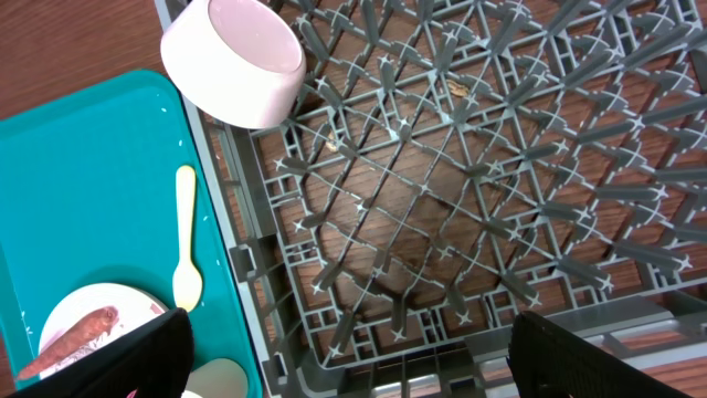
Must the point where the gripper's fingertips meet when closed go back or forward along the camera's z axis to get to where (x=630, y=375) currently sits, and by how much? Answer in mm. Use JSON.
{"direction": "back", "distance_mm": 34}

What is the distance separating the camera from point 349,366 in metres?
0.361

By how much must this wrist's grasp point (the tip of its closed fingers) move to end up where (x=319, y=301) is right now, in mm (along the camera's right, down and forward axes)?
(-32, 74, 281)

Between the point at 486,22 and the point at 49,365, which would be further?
the point at 49,365

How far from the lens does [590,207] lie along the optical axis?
1.087 feet

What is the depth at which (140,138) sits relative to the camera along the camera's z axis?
40.7 centimetres

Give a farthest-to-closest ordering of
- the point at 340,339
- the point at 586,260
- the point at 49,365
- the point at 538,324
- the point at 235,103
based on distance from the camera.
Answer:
the point at 49,365 → the point at 586,260 → the point at 340,339 → the point at 235,103 → the point at 538,324

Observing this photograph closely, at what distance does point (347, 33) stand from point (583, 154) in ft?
0.852

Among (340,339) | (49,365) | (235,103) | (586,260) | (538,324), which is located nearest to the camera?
(538,324)

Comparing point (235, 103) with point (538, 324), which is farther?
point (235, 103)

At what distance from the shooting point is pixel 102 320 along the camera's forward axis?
15.45 inches

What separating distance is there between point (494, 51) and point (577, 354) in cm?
32.5

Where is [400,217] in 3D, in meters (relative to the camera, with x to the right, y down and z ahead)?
(0.051, 0.020, 0.365)

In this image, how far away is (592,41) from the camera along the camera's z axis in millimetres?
314

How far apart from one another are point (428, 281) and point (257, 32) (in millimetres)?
269

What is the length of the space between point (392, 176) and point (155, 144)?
0.270 meters

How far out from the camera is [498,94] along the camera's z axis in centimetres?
34.4

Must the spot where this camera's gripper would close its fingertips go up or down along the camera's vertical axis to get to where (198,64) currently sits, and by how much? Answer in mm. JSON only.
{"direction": "up", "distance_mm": 131}

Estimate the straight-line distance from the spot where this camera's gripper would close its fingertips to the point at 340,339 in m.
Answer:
0.232

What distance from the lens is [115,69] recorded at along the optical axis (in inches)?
16.28

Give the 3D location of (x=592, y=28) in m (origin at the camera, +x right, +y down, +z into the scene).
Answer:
(0.222, -0.155, 0.325)

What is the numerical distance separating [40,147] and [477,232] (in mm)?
513

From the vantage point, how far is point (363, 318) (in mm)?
371

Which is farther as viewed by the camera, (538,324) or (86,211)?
(86,211)

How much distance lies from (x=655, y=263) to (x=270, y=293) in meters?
0.317

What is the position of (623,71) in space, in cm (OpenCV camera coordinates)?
(24.4, -11.3, 31.7)

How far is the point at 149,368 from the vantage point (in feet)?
0.247
